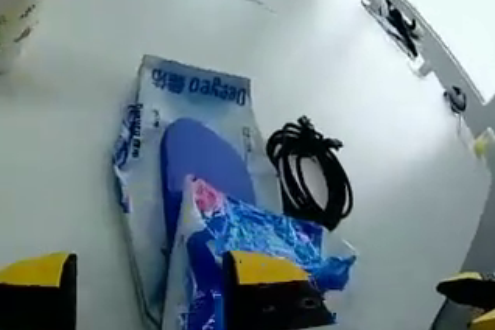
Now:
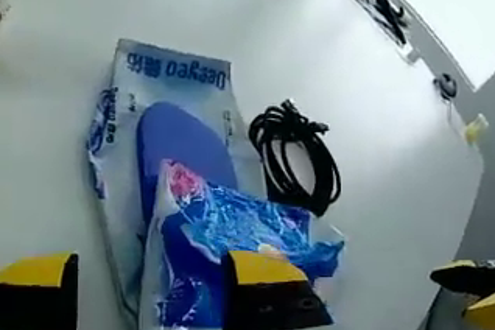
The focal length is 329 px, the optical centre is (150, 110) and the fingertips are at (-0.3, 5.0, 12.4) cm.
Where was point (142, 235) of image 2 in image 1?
[166, 250]
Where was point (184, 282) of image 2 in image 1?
[205, 293]
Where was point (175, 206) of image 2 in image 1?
[201, 223]
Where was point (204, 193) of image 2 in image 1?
[225, 208]
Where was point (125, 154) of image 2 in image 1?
[149, 169]
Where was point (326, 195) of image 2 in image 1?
[338, 209]
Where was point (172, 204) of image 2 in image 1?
[198, 221]
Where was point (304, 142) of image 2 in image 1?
[318, 157]
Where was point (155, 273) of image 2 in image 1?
[180, 286]
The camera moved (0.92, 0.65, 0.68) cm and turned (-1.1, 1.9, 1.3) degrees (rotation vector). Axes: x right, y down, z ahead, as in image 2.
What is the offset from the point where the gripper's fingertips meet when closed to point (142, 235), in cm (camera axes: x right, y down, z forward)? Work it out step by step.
Same point in image 1: (166, 250)
Lens distortion: too large to triangulate
Depth by eye: about 17.7 cm
Right of the camera: about -0.5 cm
Down from the camera: about 7.1 cm
From the fingertips = (right, down, depth) - fingertips = (-0.5, 7.1, 17.7) - (-0.3, 5.0, 12.4) = (-0.2, 2.1, 5.3) cm
Is that point where the fingertips would close? no
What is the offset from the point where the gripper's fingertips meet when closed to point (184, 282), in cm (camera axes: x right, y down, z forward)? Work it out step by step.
Same point in image 1: (205, 293)
Lens distortion: too large to triangulate
Depth by eye: about 13.8 cm
Right of the camera: about 1.6 cm
Down from the camera: about 8.0 cm
From the fingertips = (right, down, depth) - fingertips = (1.6, 8.0, 13.8) - (-0.3, 5.0, 12.4) = (1.9, 3.0, 1.4) cm
Is that point where the fingertips would close? no
